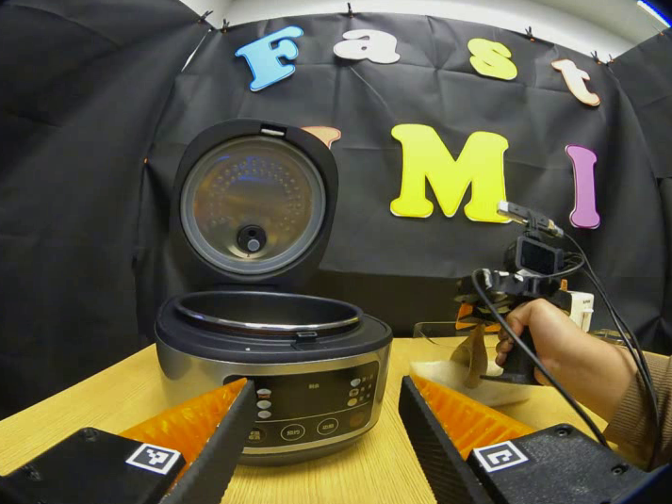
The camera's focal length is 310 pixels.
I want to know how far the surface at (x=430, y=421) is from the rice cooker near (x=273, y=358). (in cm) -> 10.7 centimeters.
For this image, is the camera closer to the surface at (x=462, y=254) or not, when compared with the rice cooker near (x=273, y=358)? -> Nope.
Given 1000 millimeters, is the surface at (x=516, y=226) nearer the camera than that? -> Yep.
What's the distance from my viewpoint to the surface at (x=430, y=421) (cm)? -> 9.1 centimeters.
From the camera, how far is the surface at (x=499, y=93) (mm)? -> 701 millimeters.
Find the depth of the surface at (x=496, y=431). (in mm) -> 76 millimeters.
